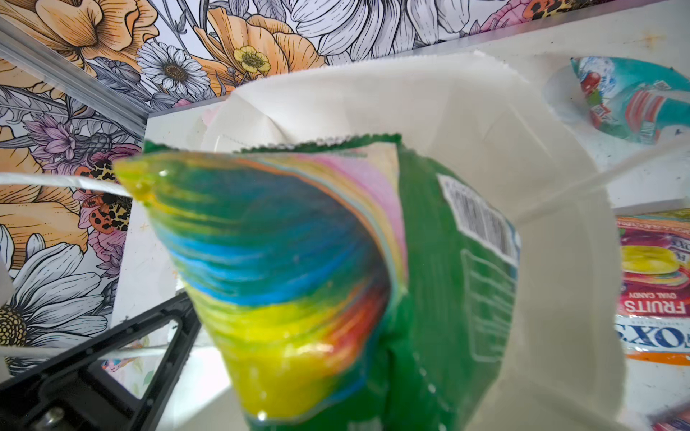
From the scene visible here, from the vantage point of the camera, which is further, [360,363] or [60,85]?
[60,85]

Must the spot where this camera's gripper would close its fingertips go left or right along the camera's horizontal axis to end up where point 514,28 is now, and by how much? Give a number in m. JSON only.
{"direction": "right", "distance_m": 0.282}

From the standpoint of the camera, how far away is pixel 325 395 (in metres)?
0.061

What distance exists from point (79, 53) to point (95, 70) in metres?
0.038

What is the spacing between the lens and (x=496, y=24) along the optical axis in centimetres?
39.2

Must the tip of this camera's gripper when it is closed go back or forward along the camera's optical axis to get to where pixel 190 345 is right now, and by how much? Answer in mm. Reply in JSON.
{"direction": "forward", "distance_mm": 33}

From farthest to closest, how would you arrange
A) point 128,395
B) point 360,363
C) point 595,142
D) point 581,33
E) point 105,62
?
1. point 105,62
2. point 581,33
3. point 595,142
4. point 128,395
5. point 360,363

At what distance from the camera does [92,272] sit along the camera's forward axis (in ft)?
1.666

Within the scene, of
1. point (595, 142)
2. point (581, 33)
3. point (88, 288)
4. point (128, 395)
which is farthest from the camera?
point (88, 288)

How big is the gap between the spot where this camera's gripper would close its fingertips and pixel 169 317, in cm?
9.4

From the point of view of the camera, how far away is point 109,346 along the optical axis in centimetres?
11.6

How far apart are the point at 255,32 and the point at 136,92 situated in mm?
337

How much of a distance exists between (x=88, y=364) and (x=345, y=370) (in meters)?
0.132

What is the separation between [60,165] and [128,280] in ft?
0.803

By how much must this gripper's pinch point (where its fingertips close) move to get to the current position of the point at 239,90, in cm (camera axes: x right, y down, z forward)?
(-5.1, -11.8, 3.2)

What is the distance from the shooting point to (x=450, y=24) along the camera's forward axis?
1.286ft

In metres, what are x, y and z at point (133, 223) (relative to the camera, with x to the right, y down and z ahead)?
(-0.440, -0.010, 0.518)

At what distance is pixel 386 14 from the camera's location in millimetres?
377

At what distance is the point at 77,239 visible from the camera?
488mm

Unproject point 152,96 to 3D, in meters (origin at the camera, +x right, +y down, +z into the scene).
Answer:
(-0.421, -0.282, 0.549)

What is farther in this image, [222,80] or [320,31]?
[222,80]

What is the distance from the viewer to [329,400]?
61 millimetres

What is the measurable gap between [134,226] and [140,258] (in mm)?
72

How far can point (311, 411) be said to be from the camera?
61mm

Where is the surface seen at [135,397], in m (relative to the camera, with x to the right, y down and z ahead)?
(-0.107, 0.083, 0.127)

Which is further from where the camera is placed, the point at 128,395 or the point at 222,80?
the point at 222,80

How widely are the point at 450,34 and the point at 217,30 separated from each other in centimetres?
39.1
